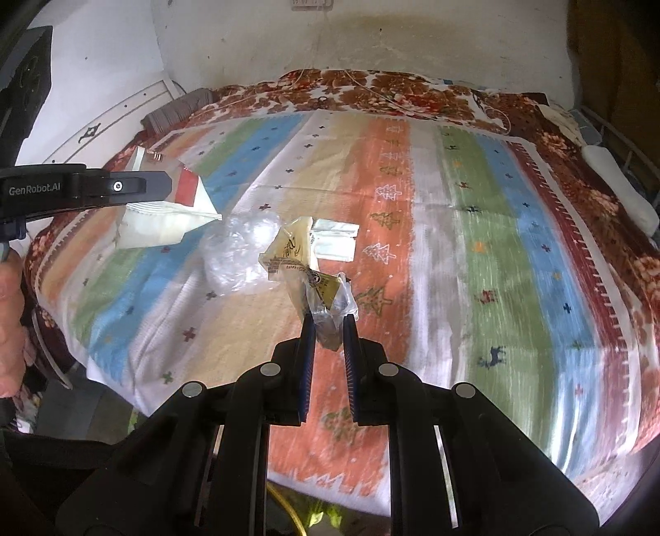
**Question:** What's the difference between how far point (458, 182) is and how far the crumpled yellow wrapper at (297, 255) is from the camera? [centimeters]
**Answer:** 28.4

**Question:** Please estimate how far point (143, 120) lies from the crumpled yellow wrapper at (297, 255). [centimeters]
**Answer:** 142.3

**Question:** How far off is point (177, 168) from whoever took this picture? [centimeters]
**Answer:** 13.9

